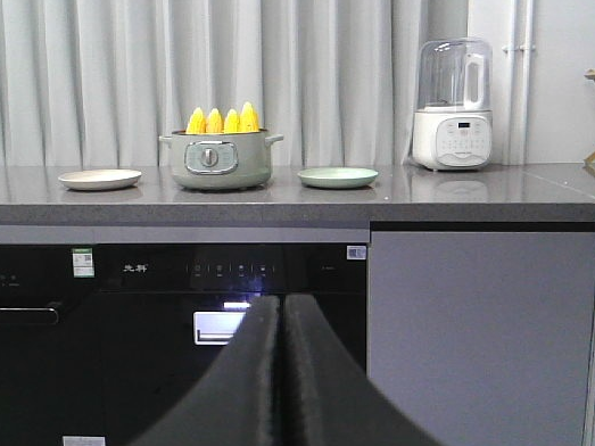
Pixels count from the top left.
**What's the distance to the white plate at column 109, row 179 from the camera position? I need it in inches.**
57.5 inches.

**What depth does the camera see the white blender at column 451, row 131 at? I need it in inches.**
60.6 inches.

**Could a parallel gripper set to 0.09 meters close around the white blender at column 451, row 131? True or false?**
False.

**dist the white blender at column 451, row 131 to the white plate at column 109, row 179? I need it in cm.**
91.3 centimeters.

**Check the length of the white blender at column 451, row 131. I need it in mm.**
359 millimeters.

